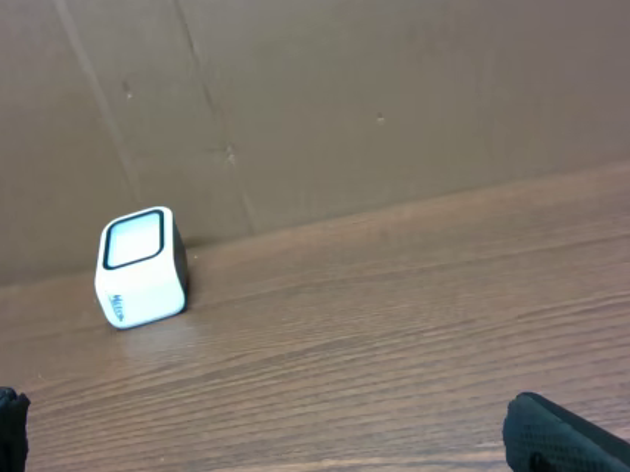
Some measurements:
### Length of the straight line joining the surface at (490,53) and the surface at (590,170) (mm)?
Approximately 184 mm.

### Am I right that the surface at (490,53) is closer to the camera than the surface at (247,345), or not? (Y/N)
N

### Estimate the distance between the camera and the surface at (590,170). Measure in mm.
The surface at (590,170) sits about 587 mm away.

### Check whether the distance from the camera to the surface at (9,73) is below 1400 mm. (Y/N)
Y

